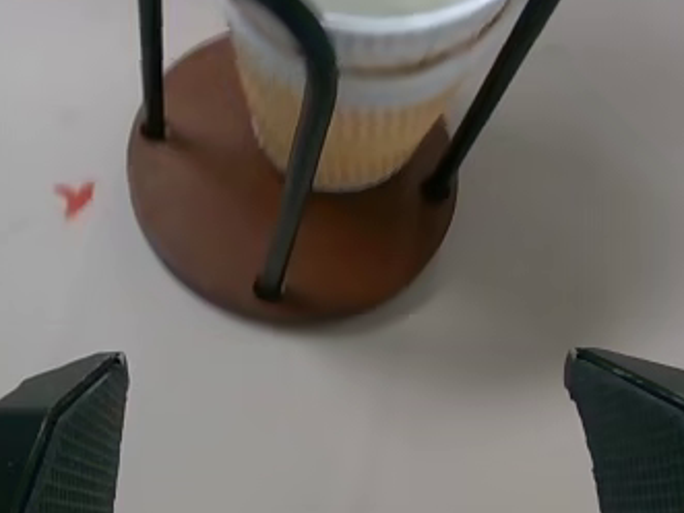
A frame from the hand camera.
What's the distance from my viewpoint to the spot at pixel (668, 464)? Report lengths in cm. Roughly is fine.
About 8 cm.
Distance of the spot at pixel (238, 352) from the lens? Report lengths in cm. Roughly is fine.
Looks like 24 cm.
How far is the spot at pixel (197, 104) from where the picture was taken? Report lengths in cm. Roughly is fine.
Looks like 26 cm.
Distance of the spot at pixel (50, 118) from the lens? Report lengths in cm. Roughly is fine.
Looks like 26 cm.
